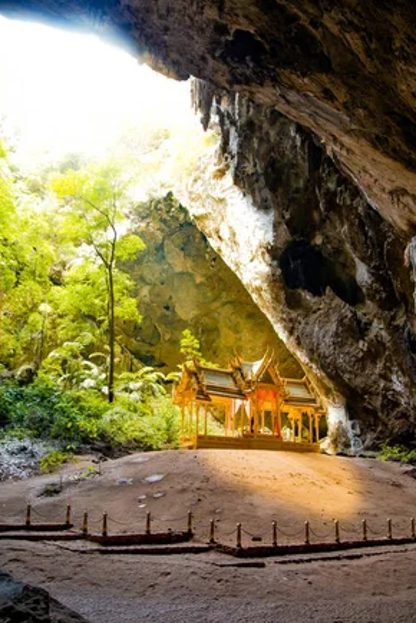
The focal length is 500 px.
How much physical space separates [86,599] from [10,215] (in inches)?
634

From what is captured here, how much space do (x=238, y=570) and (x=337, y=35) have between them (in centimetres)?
883

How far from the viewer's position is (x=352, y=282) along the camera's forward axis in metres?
20.4

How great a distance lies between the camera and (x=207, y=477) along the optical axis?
11.9 meters

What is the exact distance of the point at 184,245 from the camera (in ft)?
100

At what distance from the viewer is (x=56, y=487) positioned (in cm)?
1161

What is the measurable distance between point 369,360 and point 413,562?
12.9 meters

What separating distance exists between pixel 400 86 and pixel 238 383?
1352cm

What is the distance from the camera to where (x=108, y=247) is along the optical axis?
22.8 meters

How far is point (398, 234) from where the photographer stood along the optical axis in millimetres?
14486

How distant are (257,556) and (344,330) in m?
14.0

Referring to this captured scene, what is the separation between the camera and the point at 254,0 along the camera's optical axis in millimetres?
9449

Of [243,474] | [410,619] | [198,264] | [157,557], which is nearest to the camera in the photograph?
[410,619]

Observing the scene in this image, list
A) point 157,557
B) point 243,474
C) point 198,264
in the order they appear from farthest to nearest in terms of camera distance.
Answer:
1. point 198,264
2. point 243,474
3. point 157,557

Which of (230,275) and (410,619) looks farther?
(230,275)

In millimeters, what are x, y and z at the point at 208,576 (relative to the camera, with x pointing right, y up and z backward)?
(7, -3465, -6339)

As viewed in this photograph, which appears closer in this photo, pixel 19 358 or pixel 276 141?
pixel 276 141

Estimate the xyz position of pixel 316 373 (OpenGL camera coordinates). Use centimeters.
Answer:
(499, -285, -2275)

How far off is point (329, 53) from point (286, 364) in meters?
23.0

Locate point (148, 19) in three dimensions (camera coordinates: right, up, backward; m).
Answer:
(-1.21, 6.02, -10.92)

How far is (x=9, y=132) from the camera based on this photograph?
31.9m

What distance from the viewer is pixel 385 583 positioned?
633cm

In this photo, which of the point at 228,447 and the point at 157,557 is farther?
the point at 228,447
